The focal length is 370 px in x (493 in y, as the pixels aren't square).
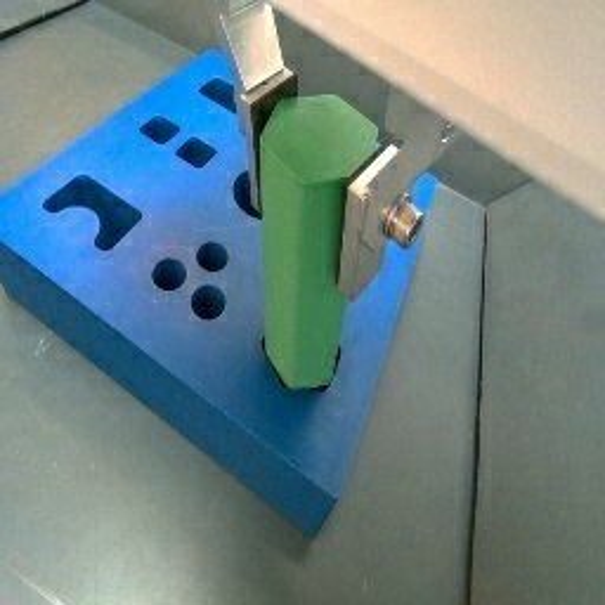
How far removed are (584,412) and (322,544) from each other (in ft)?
0.53

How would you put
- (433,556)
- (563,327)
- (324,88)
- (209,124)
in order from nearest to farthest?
(433,556) → (563,327) → (209,124) → (324,88)

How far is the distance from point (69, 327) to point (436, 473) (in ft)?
0.77

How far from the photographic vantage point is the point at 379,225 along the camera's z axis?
0.385 feet

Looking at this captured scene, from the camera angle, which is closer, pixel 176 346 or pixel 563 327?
pixel 176 346

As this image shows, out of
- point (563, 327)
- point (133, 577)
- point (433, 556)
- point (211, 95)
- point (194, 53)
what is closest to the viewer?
point (133, 577)

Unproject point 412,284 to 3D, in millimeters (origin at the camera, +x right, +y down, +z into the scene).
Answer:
(100, -11, 315)

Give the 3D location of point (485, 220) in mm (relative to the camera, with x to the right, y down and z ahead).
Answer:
(199, -64, 383)

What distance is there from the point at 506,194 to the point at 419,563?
29.7 centimetres

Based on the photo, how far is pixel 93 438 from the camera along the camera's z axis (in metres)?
0.21

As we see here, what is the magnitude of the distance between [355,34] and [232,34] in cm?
6.3

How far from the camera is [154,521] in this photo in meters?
0.19

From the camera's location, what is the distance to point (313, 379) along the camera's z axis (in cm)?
18.1

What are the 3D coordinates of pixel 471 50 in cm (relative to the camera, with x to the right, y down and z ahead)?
(3.0, -3.3, 6.3)

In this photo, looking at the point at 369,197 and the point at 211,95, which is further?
the point at 211,95

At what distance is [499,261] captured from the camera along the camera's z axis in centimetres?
33.1

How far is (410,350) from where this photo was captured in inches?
11.03

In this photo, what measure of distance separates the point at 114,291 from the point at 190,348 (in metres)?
0.05

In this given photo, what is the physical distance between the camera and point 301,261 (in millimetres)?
134

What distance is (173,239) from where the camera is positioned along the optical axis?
222mm

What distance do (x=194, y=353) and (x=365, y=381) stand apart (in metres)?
0.09

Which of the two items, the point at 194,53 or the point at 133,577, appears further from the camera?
the point at 194,53

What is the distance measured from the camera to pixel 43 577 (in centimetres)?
17.1
